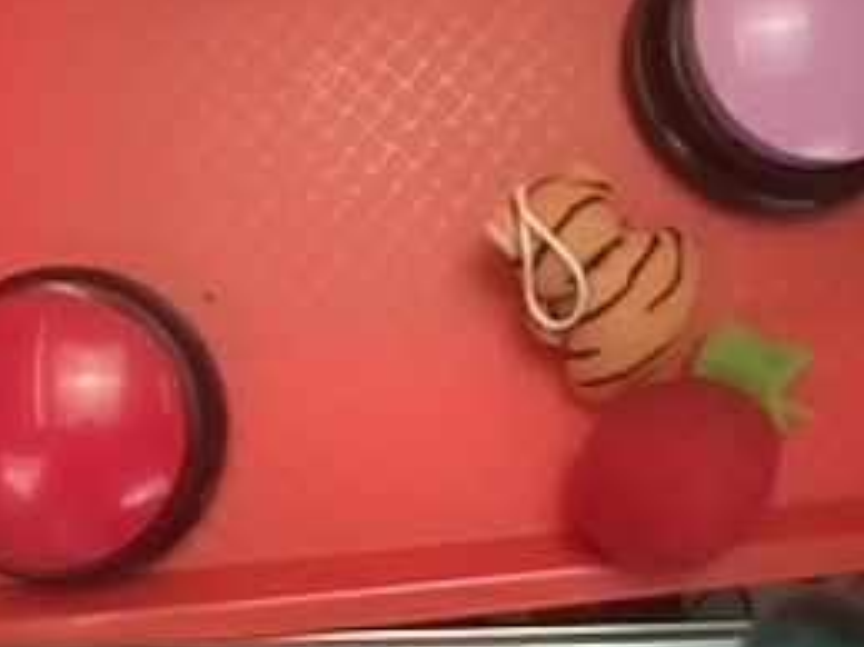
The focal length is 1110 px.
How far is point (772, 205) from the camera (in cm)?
30.8
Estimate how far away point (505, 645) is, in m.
0.296
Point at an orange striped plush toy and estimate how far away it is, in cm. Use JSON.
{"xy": [595, 281], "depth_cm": 27.9}
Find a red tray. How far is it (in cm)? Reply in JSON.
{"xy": [321, 528], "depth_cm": 30.7}
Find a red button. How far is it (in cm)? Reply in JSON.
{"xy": [61, 418], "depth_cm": 27.1}
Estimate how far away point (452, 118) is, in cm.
31.4
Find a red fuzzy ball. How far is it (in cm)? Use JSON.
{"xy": [665, 471], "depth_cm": 27.7}
